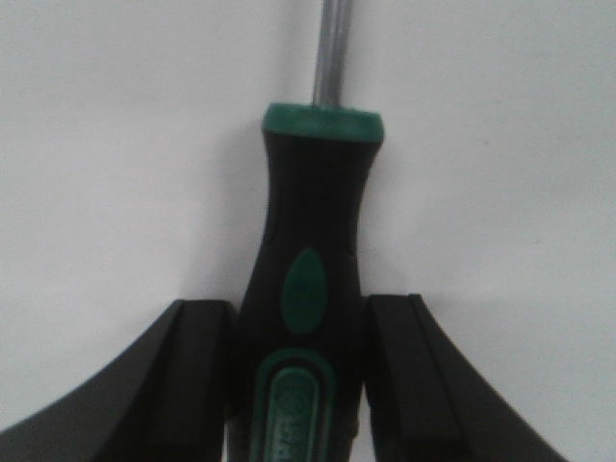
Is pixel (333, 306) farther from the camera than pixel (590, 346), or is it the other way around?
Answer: pixel (590, 346)
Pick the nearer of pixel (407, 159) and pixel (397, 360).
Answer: pixel (397, 360)
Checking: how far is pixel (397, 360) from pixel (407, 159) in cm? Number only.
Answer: 4.8
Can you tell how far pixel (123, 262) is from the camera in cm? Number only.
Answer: 11.5
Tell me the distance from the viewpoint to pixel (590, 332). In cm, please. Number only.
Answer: 12.3
